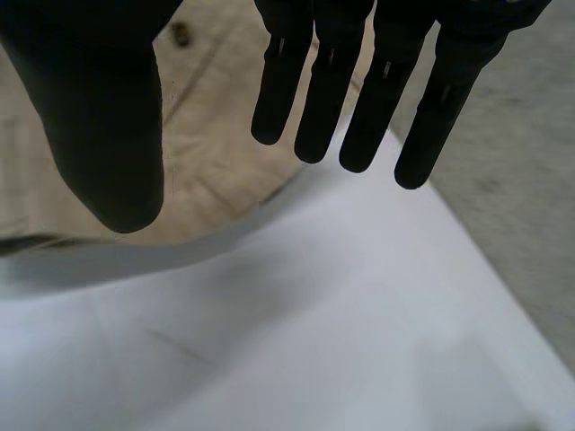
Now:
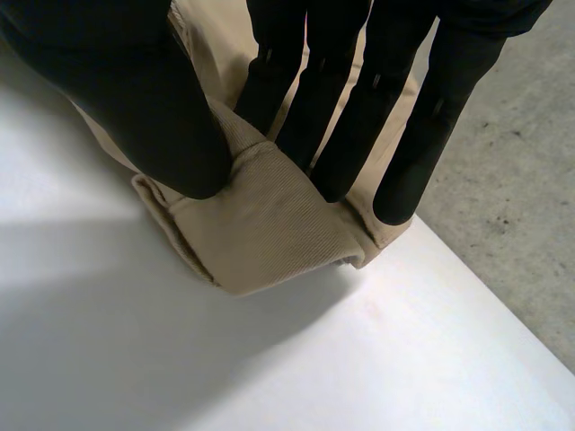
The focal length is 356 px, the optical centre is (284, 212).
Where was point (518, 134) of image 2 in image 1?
[517, 102]
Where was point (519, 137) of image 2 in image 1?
[517, 105]
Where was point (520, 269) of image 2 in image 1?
[499, 224]
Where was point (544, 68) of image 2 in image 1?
[551, 38]
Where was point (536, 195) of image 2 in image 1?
[523, 160]
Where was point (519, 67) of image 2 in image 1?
[528, 36]
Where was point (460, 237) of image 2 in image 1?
[453, 192]
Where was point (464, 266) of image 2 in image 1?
[451, 216]
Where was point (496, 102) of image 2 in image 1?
[502, 70]
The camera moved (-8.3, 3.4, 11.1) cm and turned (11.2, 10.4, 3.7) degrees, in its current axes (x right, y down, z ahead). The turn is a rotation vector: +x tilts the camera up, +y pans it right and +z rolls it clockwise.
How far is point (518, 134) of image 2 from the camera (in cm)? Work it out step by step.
Same point in image 1: (517, 102)
Lens distortion: small
Without the rotation = (517, 102) rotated by (-11.2, -10.4, -3.7) degrees = (422, 170)
Parallax in x = 422 - 518 = -96 px
Pixels from centre = 422 - 284 = 138 px
Depth = (focal length · move right - pixels from centre · move ahead) / parallax = (356 · (-8.3) - 138 · 11.1) / (-96) = (-2954.8 - 1531.8) / (-96) = -4486.6 / (-96) = 46.7 cm
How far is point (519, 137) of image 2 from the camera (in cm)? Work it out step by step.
Same point in image 1: (517, 105)
Lens distortion: small
Without the rotation = (517, 105) rotated by (-11.2, -10.4, -3.7) degrees = (423, 173)
Parallax in x = 423 - 519 = -96 px
Pixels from centre = 423 - 284 = 139 px
Depth = (focal length · move right - pixels from centre · move ahead) / parallax = (356 · (-8.3) - 139 · 11.1) / (-96) = (-2954.8 - 1542.9) / (-96) = -4497.7 / (-96) = 46.9 cm
